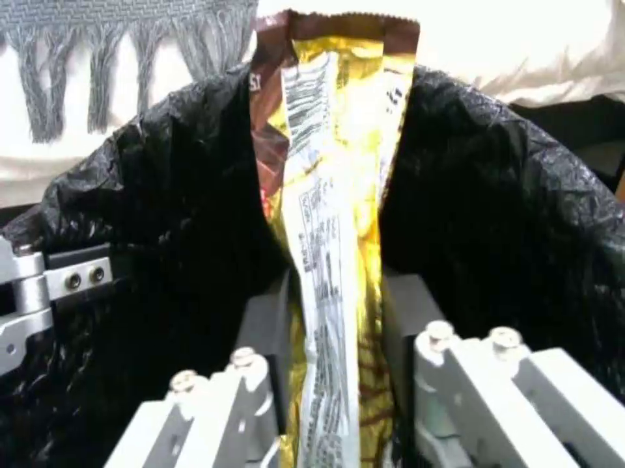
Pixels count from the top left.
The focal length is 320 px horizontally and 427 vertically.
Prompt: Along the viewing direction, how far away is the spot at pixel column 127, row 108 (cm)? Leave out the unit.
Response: 40.1

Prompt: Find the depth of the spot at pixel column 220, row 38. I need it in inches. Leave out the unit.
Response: 16.3

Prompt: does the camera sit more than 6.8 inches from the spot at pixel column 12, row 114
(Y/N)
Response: Y

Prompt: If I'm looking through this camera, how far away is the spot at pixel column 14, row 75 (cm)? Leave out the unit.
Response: 35.5

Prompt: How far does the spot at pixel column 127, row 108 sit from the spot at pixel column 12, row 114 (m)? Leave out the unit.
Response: 0.117

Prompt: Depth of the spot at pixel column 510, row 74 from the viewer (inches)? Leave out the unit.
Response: 24.1

